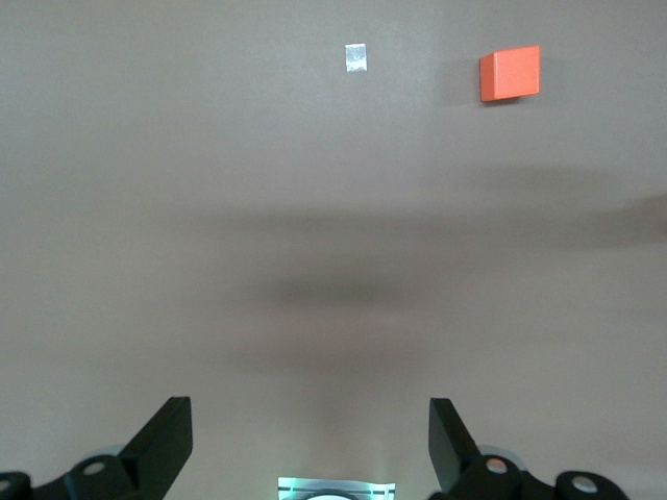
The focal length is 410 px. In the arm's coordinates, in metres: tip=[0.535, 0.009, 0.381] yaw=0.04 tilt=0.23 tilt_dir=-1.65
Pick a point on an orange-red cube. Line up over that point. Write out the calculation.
Orange-red cube: pixel (511, 70)
Where the gripper would land: (336, 208)
Offset right in the image ≈ 0.198 m
Offset up in the image ≈ 0.160 m
Image right, in the arm's axes = (cos(yaw), sin(yaw)) = (cos(0.04), sin(0.04)) = (0.999, 0.040)
Image up, in the arm's axes = (-sin(yaw), cos(yaw)) = (-0.040, 0.999)
Move = offset right × image right + offset up × image up = 0.198 × (0.999, 0.040) + 0.160 × (-0.040, 0.999) = (0.191, 0.168) m
Goal = tip + move = (0.535, 0.009) + (0.191, 0.168) = (0.726, 0.177) m
Distance to move = √(0.191² + 0.168²) = 0.254 m
Lined up to begin with (within 0.02 m)? 0.254 ≥ 0.02, so no
